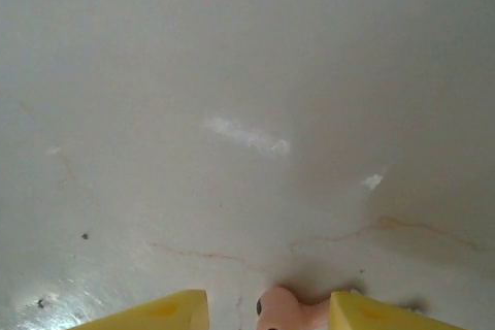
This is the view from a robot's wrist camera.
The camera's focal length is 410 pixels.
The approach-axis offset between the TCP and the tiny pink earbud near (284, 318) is 1 cm.
